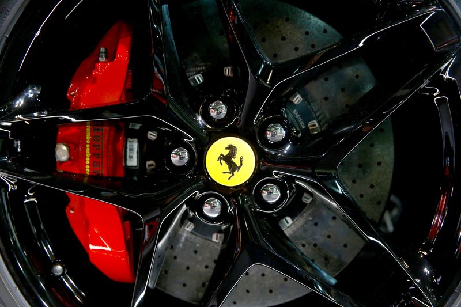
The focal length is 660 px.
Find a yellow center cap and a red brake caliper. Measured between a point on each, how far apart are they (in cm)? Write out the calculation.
Yellow center cap: at (230, 161), depth ≈ 81.3 cm
Red brake caliper: at (100, 152), depth ≈ 82.8 cm
Gap in the image plane ≈ 16.4 cm
Depth gap = 82.8 - 81.3 = 1.5 cm
Straight-line distance = √(gap in the image plane² + depth gap²) = √(16.4² + 1.5²) = 16.5 cm
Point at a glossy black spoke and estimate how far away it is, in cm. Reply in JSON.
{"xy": [347, 133], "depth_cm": 77.0}
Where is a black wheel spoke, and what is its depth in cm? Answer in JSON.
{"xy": [267, 256], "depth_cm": 78.5}
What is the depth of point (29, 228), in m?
0.82
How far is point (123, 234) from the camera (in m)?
0.84
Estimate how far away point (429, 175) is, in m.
0.84
